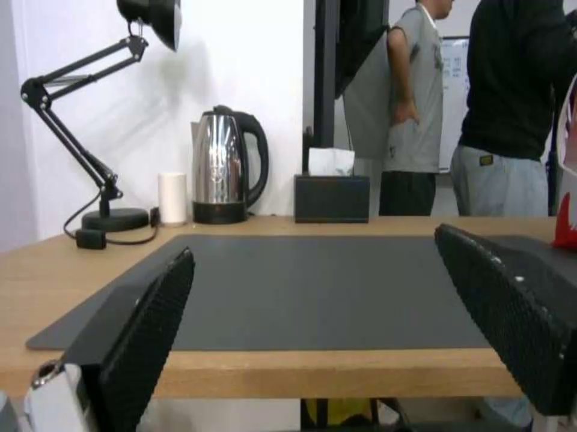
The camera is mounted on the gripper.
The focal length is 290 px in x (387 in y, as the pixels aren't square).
> Using depth, how far is the dark mat @ x=312, y=288 from point x=139, y=121?
About 29.0in.
> Which of point x=475, y=120 and the dark mat @ x=312, y=288 is at the greater distance from the camera?
Point x=475, y=120.
> Which is nearest the camera out of point x=139, y=121 and point x=204, y=393?
Point x=204, y=393.
> Distance between point x=458, y=87 and point x=19, y=323 please
About 111.3in.
> Find the depth of point x=293, y=291.
About 13.2in.
